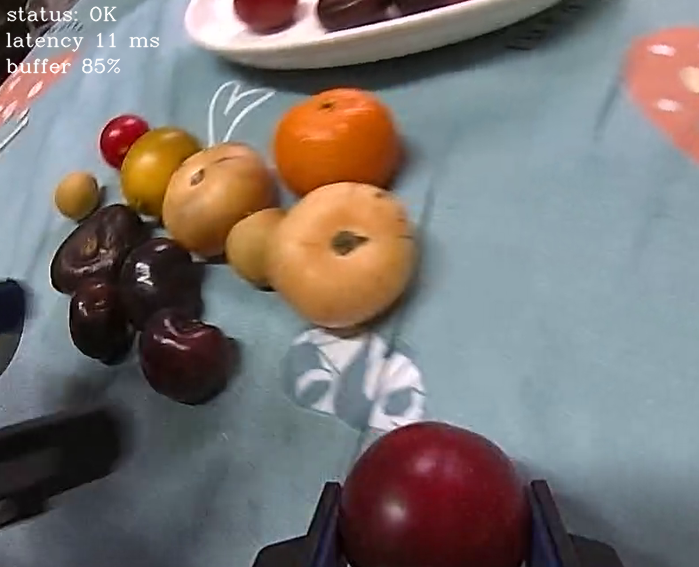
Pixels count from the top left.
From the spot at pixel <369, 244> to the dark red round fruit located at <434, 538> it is 4 in.
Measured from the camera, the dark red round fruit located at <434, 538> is 3 in away.
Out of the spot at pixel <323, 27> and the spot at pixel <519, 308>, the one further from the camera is the spot at pixel <323, 27>.
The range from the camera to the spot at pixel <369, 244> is 6 in.
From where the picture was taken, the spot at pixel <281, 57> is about 9 in away.
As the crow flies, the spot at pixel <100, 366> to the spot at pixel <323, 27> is 7 in.
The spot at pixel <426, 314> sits 7 in from the camera.
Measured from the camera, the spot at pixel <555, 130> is 8 in away.
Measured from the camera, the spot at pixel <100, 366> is 8 in away.
